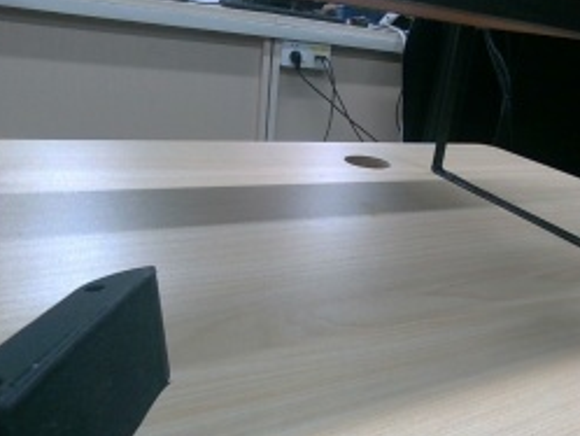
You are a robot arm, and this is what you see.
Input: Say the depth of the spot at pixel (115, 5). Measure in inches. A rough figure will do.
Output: about 61 inches
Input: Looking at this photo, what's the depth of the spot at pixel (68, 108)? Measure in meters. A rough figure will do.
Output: about 1.61 meters
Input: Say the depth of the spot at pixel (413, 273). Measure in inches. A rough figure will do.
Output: about 15 inches
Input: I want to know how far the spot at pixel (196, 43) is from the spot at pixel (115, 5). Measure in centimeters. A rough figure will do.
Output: about 25 centimeters
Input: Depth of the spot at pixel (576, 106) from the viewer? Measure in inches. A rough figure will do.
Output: about 49 inches
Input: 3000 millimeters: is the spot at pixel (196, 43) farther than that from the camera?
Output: no
